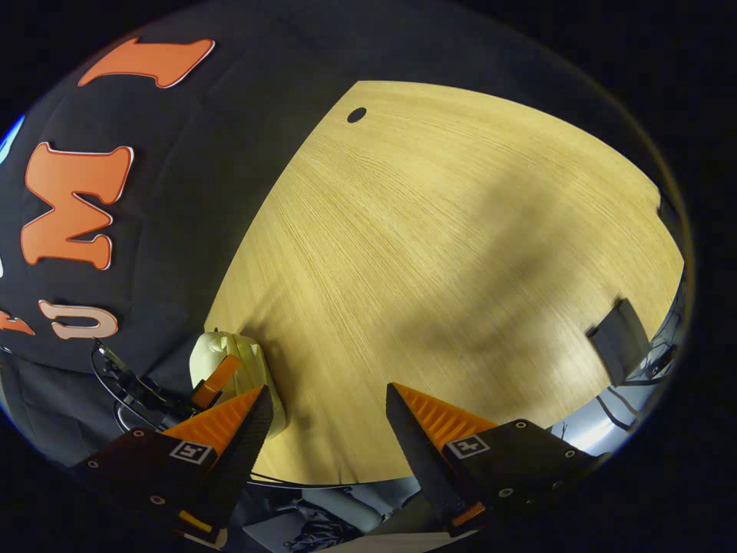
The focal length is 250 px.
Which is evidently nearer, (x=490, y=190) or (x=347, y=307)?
(x=490, y=190)

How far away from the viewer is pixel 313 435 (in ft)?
1.155

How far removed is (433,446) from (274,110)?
0.646 metres

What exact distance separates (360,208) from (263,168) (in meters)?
0.322

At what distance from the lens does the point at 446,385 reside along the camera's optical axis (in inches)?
9.90

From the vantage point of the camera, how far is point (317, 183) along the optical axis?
0.468 metres

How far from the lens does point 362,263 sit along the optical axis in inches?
14.55

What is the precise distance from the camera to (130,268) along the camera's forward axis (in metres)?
0.412

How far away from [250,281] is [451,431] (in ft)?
1.971

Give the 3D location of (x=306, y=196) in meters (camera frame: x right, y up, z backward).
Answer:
(-0.125, 0.195, -0.484)

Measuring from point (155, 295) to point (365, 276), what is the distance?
643mm

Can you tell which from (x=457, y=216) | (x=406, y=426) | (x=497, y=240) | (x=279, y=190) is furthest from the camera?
(x=279, y=190)

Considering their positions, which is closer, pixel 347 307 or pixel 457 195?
pixel 457 195

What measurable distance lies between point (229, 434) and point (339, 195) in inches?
16.95

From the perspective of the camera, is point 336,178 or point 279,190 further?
point 279,190

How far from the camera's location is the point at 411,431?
0.096 metres

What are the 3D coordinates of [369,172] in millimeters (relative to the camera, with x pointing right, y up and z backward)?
(9, 201, -386)

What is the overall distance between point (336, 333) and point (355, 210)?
0.229 meters

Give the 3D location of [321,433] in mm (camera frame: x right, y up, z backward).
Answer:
(-67, -312, -343)

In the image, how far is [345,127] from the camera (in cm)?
44.3

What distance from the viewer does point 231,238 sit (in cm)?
60.5

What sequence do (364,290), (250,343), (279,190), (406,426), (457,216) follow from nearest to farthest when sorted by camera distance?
(406,426) → (457,216) → (364,290) → (250,343) → (279,190)

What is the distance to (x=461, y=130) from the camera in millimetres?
284
